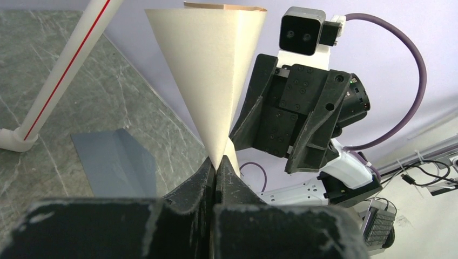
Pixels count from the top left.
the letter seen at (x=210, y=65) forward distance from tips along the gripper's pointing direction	0.4 inches.
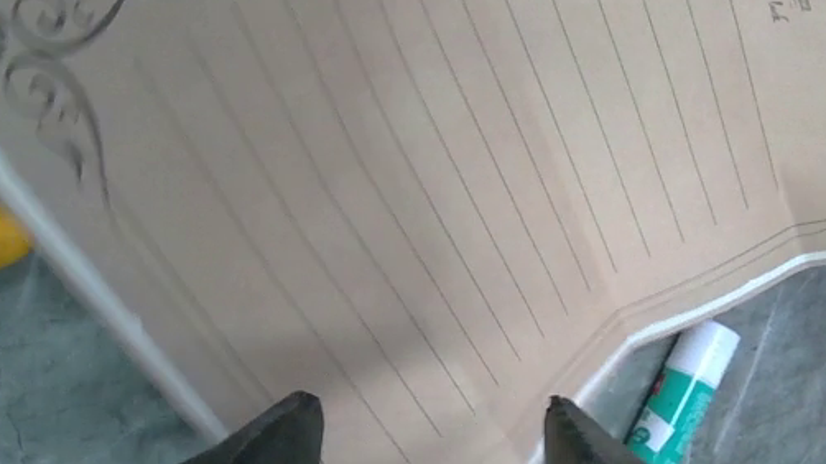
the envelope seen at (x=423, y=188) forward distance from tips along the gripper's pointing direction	2.7 inches.
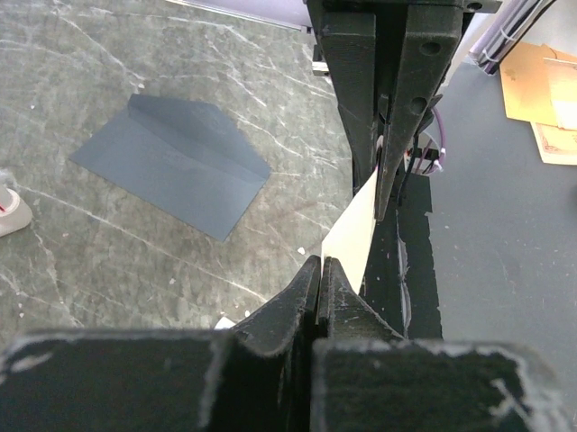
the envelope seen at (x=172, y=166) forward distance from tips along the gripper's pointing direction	11.7 inches.
